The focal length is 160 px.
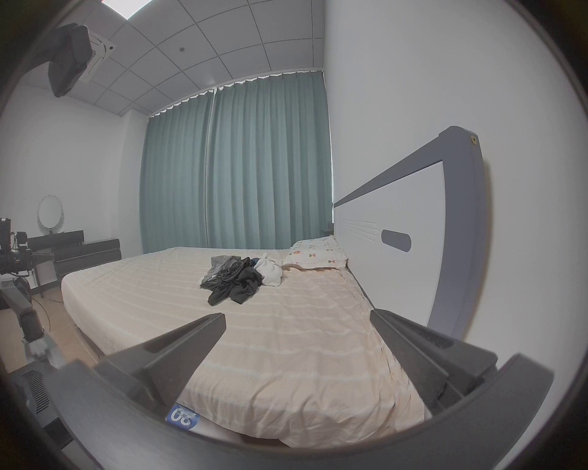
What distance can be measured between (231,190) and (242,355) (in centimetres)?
202.6

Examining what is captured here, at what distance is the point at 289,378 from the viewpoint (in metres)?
0.261

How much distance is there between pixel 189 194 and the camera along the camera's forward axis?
81.99 inches

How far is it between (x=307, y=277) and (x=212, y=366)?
0.633 m

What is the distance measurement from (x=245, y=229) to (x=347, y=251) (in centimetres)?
148.6

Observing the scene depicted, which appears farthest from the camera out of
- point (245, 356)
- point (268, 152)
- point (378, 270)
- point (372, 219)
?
point (268, 152)

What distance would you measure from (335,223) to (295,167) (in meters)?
0.930

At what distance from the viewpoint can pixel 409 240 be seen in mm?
289

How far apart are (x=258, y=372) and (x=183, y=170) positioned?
107.17 inches

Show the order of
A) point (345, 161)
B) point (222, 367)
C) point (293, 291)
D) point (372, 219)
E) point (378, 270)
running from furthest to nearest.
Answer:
point (345, 161), point (293, 291), point (372, 219), point (378, 270), point (222, 367)

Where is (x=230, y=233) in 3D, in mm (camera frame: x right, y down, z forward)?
(-850, -15, 2074)

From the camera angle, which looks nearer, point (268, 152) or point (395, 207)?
point (395, 207)

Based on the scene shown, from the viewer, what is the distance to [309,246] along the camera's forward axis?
4.215 feet

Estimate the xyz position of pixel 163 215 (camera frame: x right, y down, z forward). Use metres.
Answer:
(-2.162, -0.331, 2.185)

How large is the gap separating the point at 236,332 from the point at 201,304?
246 millimetres

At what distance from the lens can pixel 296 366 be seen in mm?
294

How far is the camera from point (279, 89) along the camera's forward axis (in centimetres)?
175.7

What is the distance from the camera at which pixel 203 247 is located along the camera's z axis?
7.022 feet

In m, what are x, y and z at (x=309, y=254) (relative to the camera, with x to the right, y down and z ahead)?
(0.104, 0.127, 1.015)

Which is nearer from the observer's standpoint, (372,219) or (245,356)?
(245,356)

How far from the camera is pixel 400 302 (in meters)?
0.311

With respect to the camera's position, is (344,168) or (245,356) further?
(344,168)

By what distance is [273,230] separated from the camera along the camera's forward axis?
6.564ft
